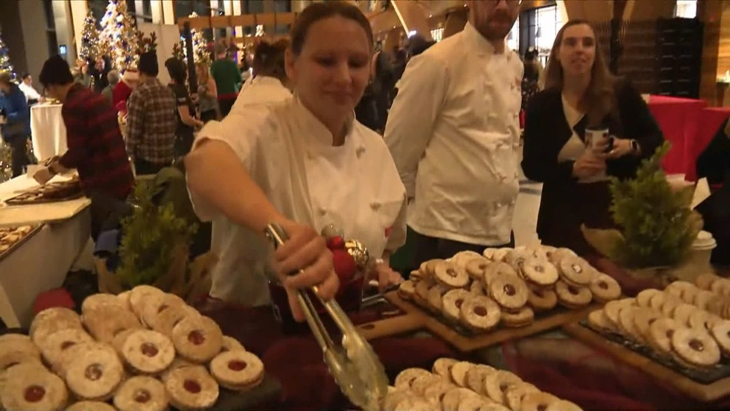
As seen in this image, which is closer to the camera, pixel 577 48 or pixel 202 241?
pixel 577 48

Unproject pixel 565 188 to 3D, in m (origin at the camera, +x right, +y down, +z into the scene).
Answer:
(0.67, -0.06, 2.19)

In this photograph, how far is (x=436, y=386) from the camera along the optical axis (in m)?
0.97

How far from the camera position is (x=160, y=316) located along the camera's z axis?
3.39 ft

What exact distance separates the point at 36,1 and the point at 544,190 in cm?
166

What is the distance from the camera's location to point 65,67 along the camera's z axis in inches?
134

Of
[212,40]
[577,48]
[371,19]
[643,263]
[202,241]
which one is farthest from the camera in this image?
[371,19]

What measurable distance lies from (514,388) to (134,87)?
189 inches

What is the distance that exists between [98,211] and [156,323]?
2.45m

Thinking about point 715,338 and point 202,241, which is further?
point 202,241

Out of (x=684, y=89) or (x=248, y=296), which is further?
(x=684, y=89)

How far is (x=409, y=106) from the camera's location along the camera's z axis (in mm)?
2090

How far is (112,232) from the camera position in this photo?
2801 mm

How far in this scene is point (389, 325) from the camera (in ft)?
4.02

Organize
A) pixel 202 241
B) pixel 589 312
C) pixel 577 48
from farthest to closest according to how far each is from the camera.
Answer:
pixel 202 241 > pixel 577 48 > pixel 589 312

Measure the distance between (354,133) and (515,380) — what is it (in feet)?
2.37

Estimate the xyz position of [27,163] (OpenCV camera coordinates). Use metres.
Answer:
(-2.05, -0.26, 4.00)

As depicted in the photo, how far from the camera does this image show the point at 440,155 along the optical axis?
2.14m

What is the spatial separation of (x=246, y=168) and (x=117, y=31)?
19.1 feet

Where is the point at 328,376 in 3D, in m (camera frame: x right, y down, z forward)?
(-0.05, 0.25, 0.98)

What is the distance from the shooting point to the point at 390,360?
1097 mm

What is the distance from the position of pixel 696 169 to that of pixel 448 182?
2.75 ft

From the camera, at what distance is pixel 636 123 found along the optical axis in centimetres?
227
